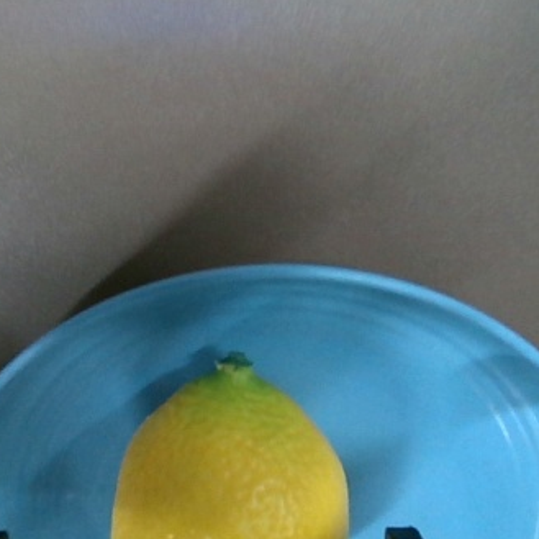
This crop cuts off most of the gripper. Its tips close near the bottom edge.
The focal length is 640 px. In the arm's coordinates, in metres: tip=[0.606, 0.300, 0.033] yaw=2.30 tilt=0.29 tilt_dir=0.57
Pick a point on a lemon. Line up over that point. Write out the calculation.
Lemon: at (228, 526)
Where the gripper would land: (199, 538)
Offset right in the picture ≈ 0.010 m
Offset up in the picture ≈ 0.020 m
Picture right, in the arm's axes = (cos(yaw), sin(yaw)) = (cos(2.30), sin(2.30)) = (-0.666, 0.746)
Picture up, in the arm's axes = (-sin(yaw), cos(yaw)) = (-0.746, -0.666)
Move = offset right × picture right + offset up × picture up = 0.010 × (-0.666, 0.746) + 0.020 × (-0.746, -0.666) = (-0.022, -0.006) m
Goal = tip + move = (0.606, 0.300) + (-0.022, -0.006) = (0.584, 0.294) m
Distance to move = √((-0.022)² + (-0.006)²) = 0.023 m
Lined up to begin with (within 0.02 m)? 0.023 ≥ 0.02, so no
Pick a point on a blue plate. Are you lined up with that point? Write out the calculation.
Blue plate: at (464, 439)
Where the gripper would land: (199, 538)
Offset right in the picture ≈ 0.077 m
Offset up in the picture ≈ 0.008 m
Picture right, in the arm's axes = (cos(yaw), sin(yaw)) = (cos(2.30), sin(2.30)) = (-0.666, 0.746)
Picture up, in the arm's axes = (-sin(yaw), cos(yaw)) = (-0.746, -0.666)
Move = offset right × picture right + offset up × picture up = 0.077 × (-0.666, 0.746) + 0.008 × (-0.746, -0.666) = (-0.057, 0.052) m
Goal = tip + move = (0.606, 0.300) + (-0.057, 0.052) = (0.549, 0.352) m
Distance to move = √((-0.057)² + 0.052²) = 0.077 m
Lined up (within 0.02 m)? 0.077 ≥ 0.02, so no
